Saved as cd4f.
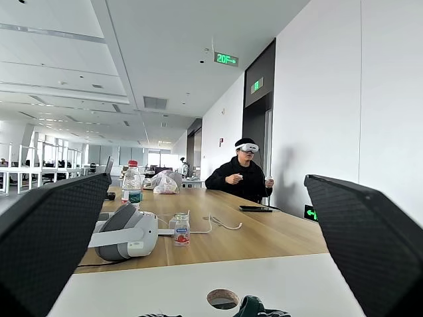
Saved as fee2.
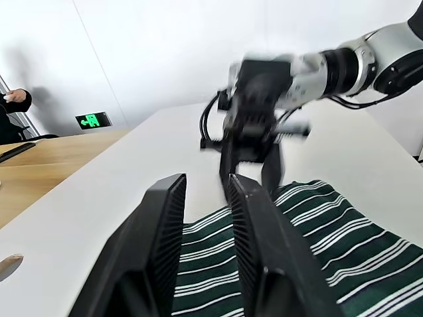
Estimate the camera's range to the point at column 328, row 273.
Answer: About 192 millimeters from the camera.
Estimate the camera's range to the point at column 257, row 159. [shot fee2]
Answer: Looks like 214 millimeters.
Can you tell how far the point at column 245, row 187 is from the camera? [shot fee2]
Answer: Depth: 77 millimeters.
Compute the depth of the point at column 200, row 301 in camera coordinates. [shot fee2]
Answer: Estimated at 190 millimeters.
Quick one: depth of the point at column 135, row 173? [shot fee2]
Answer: About 444 millimeters from the camera.
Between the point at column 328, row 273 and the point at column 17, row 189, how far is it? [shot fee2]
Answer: About 666 millimeters, straight-line.
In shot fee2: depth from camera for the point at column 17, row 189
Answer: Estimated at 492 millimeters.
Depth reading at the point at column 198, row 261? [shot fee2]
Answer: The camera is 227 millimeters from the point at column 198, row 261.
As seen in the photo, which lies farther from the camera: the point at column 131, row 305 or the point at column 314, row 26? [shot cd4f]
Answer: The point at column 314, row 26 is farther.
